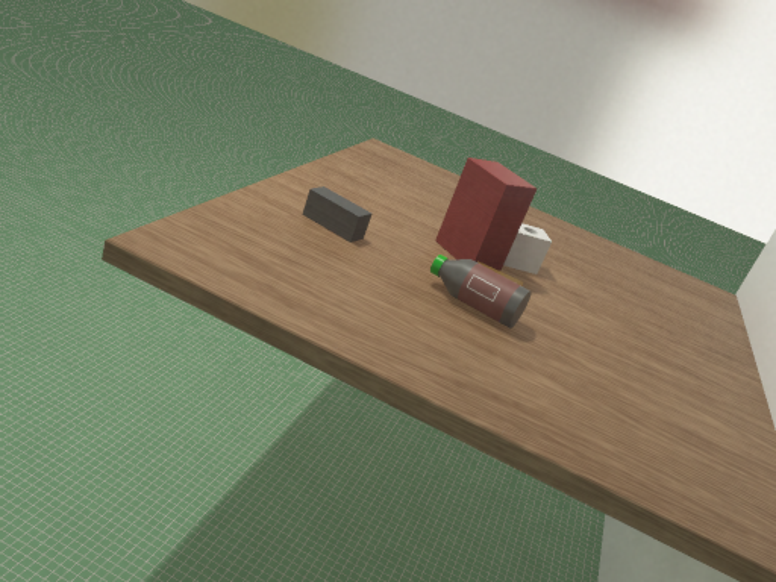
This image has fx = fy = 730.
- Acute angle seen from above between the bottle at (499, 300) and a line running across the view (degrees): 31
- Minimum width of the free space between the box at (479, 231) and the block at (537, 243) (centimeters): 2.5
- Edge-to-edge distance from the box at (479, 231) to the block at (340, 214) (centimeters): 14.9
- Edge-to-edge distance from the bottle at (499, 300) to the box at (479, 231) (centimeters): 8.1
